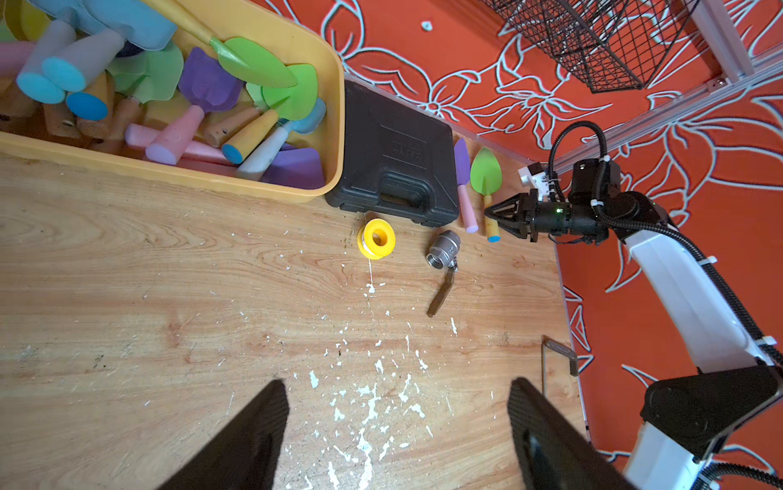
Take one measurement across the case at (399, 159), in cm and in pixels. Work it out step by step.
Real size ≈ 19.1 cm
Edge pixels: (389, 214), (409, 107)
Size in pixels = √((409 - 389)² + (214 - 107)²) = 109 px
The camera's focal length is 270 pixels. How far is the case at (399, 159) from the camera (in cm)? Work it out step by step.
Depth = focal length × real size / size in pixels = 270 × 19.1 / 109 = 47.3 cm
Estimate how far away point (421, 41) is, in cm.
49.3
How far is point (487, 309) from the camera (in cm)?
55.4
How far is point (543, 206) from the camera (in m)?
0.525
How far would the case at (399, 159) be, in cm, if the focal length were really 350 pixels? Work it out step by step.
Depth = focal length × real size / size in pixels = 350 × 19.1 / 109 = 61.3 cm
